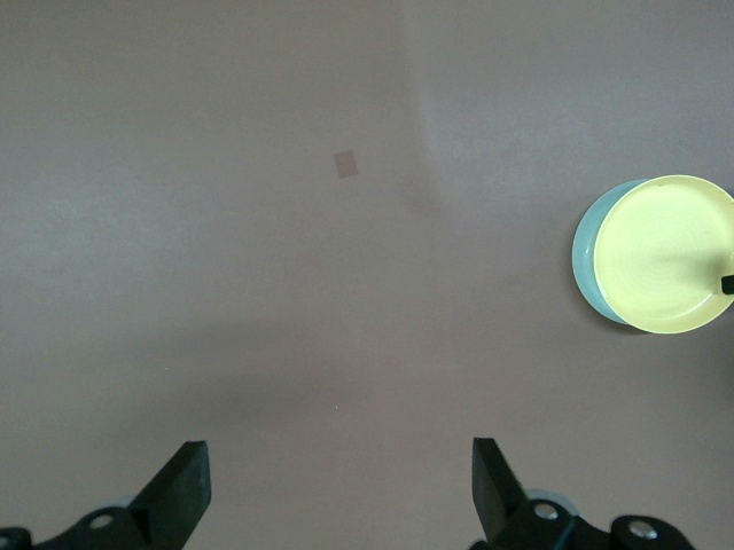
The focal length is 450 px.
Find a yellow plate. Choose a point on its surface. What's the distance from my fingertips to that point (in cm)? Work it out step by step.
Where the fingertips would meet: at (342, 447), depth ≈ 16.4 cm
Yellow plate: at (663, 251), depth ≈ 53.5 cm
Forward = object depth - fingertip depth = 53.5 - 16.4 = 37.1 cm
Right of the fingertips ≈ 36.6 cm
Down from the fingertips ≈ -9.7 cm
Straight-line distance = √(forward² + right² + down²) = √(37.1² + 36.6² + (-9.7)²) = 53.0 cm
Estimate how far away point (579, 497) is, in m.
0.58
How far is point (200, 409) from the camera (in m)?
0.57
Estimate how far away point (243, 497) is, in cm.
58.1
